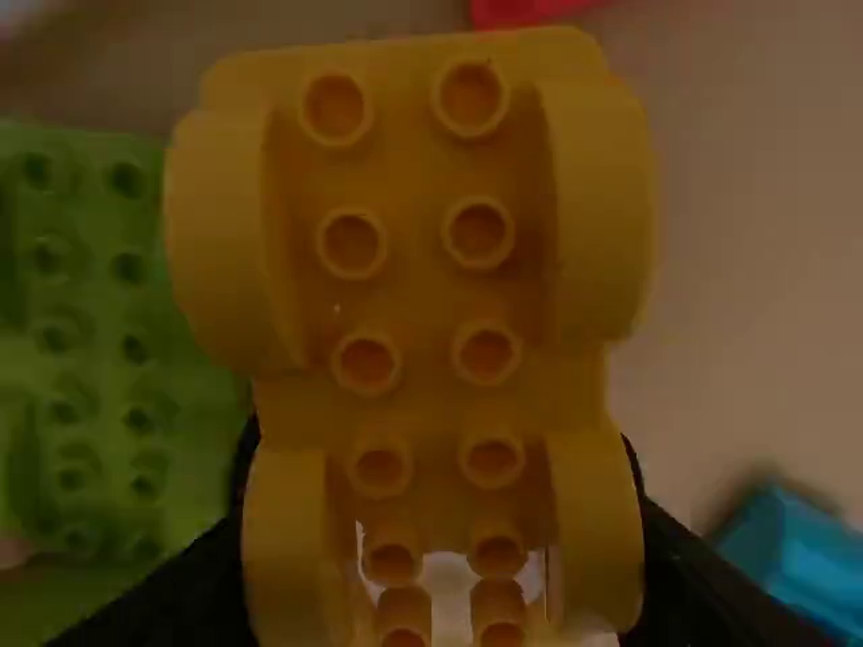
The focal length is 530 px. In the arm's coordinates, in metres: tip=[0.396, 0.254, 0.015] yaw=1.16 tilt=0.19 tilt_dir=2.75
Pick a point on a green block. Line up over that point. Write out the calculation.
Green block: pixel (88, 337)
Where the gripper would land: (445, 431)
Offset right in the image ≈ -0.067 m
Offset up in the image ≈ 0.031 m
Image right, in the arm's axes = (cos(yaw), sin(yaw)) = (cos(1.16), sin(1.16)) = (0.399, 0.917)
Image up, in the arm's axes = (-sin(yaw), cos(yaw)) = (-0.917, 0.399)
Move = offset right * image right + offset up * image up = -0.067 * (0.399, 0.917) + 0.031 * (-0.917, 0.399) = (-0.055, -0.049) m
New position = tip + move = (0.396, 0.254) + (-0.055, -0.049) = (0.341, 0.205) m
Distance to move = sqrt((-0.055)^2 + (-0.049)^2) = 0.074 m
Already lined up (within 0.02 m)? 0.074 >= 0.02, so no
